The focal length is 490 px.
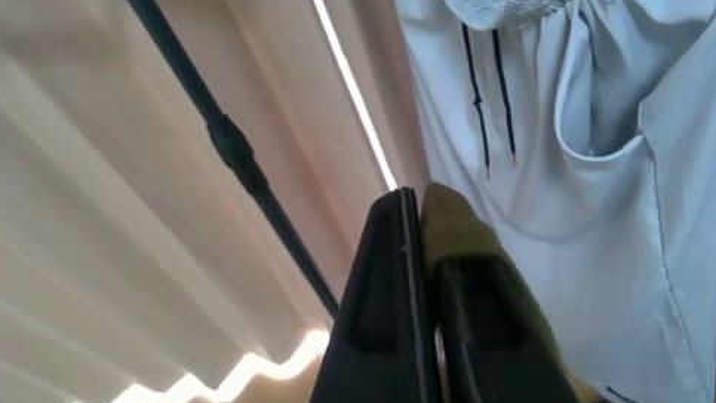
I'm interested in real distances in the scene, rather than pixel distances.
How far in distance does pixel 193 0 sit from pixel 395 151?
1.146 ft

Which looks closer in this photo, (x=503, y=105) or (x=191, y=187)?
(x=503, y=105)

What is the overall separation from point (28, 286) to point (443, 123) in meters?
0.743

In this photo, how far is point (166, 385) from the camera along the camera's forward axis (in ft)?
3.680

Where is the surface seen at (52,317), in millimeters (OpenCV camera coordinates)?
(-562, 216, 904)

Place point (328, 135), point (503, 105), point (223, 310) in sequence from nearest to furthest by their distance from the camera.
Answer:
point (503, 105), point (328, 135), point (223, 310)

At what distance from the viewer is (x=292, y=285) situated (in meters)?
0.914

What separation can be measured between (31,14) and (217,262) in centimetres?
44.5

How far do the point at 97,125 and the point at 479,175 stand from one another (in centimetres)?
49.3

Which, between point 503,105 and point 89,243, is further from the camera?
point 89,243

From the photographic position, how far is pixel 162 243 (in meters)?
0.794

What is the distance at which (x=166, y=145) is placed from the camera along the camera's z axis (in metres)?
0.659

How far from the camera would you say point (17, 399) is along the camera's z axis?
109.2cm

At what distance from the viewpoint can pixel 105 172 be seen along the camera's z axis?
2.253 ft

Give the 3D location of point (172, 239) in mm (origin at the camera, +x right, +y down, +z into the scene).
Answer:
(-296, 61, 790)

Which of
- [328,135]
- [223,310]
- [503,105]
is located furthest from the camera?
[223,310]

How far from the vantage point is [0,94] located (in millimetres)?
595

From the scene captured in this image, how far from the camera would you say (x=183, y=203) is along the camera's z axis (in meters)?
0.740

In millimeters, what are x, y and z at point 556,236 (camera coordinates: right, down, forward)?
(227, 39, 535)

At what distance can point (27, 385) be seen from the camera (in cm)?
105.7

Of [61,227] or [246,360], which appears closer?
[61,227]

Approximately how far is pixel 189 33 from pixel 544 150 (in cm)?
42.2

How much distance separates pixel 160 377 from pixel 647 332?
997mm
